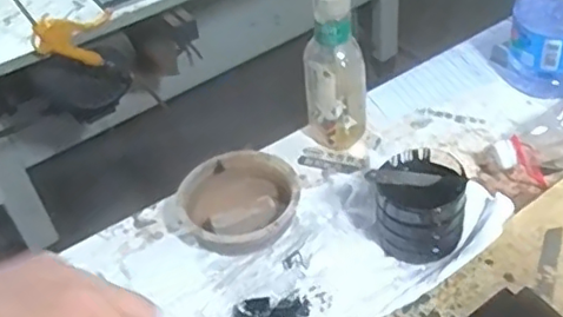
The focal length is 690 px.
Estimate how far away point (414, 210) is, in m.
0.66
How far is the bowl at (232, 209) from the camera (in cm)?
74.5
